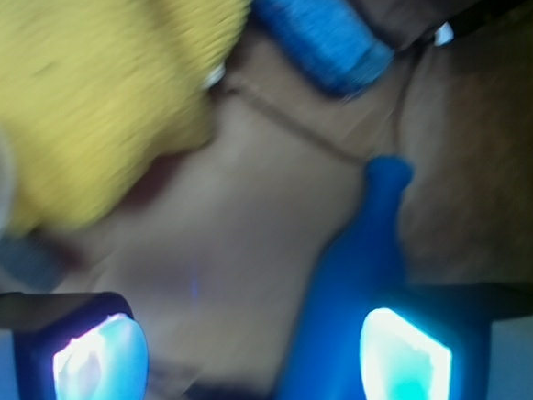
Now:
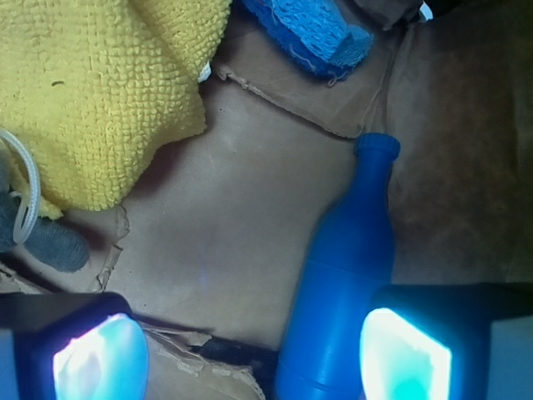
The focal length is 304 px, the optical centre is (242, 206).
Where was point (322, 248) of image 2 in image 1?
[329, 278]
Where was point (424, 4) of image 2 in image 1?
[445, 23]
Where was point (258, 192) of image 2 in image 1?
[259, 213]
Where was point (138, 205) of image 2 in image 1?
[125, 222]
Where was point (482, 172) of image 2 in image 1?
[505, 203]
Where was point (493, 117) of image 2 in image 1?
[518, 145]
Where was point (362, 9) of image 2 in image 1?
[377, 29]
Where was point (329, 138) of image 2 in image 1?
[338, 160]
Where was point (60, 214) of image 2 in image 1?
[35, 225]
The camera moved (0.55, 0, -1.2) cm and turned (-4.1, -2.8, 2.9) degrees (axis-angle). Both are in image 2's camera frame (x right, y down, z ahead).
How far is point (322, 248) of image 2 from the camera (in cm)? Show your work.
In image 1: (329, 278)
Lens distortion: small
With the camera's turn undone = (329, 278) rotated by (4.1, 2.8, -2.9) degrees = (347, 251)
Parallax in x = 347 − 322 = 25 px
Pixels from centre = 347 − 242 = 105 px
Depth = (focal length × move right − pixels from centre × move ahead) / parallax = (304 × 0.55 − 105 × (-1.2)) / 25 = (167.2 − (-126)) / 25 = 293.2 / 25 = 11.7 cm
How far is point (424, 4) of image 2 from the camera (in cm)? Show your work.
In image 1: (445, 23)
Lens distortion: too large to triangulate
Depth by eye ≈ 10.6 cm
